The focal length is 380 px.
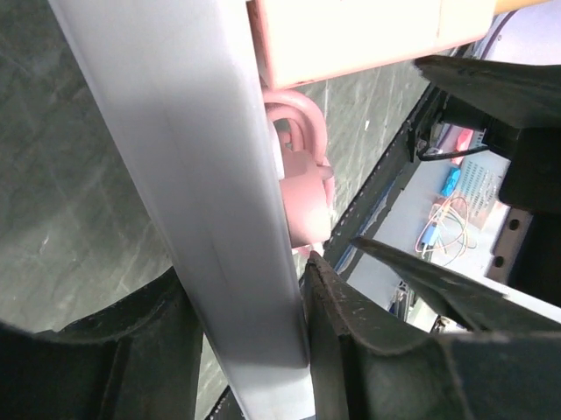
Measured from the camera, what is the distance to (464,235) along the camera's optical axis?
35.16 inches

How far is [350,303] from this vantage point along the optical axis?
9.2 centimetres

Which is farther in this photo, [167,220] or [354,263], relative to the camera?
[354,263]

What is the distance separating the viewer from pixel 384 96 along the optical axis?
36.8 cm

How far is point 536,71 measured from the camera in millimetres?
140

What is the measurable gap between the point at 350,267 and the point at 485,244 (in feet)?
1.931

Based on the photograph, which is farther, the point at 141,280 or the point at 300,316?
the point at 141,280

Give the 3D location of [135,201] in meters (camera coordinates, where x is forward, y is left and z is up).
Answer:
(0.174, 0.067, 0.004)

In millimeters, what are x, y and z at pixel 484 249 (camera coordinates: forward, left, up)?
(905, -487, -96)

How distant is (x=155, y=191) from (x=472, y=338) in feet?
0.205

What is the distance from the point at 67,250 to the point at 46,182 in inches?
1.28

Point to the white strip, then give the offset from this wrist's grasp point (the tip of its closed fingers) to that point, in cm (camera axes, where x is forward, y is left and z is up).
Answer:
[195, 175], offset (-7.3, 0.9, 2.5)

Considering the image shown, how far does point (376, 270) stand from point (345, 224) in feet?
0.616

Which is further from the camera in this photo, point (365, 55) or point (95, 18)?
point (365, 55)

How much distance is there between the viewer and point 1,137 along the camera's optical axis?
12.0 centimetres

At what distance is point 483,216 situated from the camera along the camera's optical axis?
34.81 inches

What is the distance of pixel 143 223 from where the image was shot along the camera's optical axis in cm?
18.3

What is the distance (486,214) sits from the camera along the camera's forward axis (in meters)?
0.883
